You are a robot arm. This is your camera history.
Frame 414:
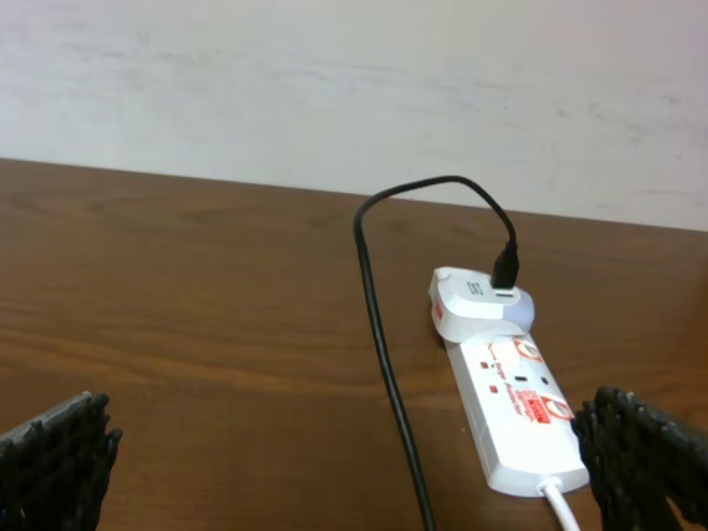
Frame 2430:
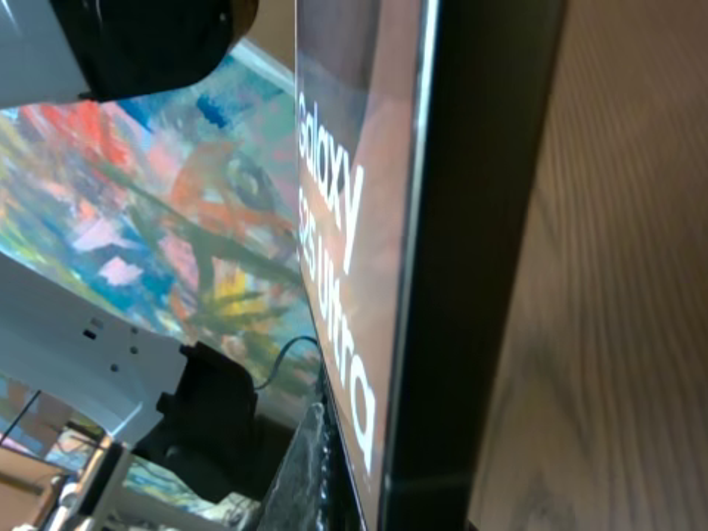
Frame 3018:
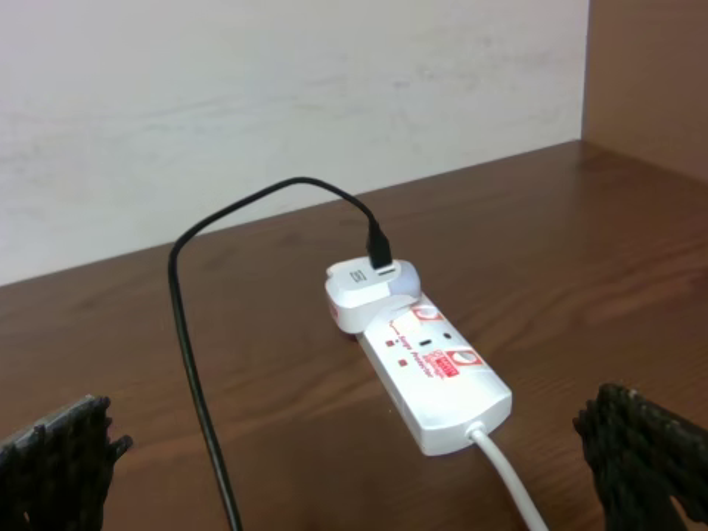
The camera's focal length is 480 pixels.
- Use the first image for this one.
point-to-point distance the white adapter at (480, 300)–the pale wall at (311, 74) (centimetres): 35
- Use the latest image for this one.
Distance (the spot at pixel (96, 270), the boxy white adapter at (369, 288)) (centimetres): 38
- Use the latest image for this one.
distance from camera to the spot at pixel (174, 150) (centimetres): 56
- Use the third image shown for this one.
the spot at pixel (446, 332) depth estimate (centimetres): 34
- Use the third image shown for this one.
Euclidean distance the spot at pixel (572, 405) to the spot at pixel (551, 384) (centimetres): 2
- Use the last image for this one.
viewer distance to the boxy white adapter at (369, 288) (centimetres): 34
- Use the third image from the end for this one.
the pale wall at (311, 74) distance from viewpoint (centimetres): 55
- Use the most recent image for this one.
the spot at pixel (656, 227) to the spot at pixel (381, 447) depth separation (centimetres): 19
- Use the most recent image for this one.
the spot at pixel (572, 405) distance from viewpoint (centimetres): 31
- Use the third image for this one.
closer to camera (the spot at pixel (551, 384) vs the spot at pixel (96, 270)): spot at pixel (551, 384)
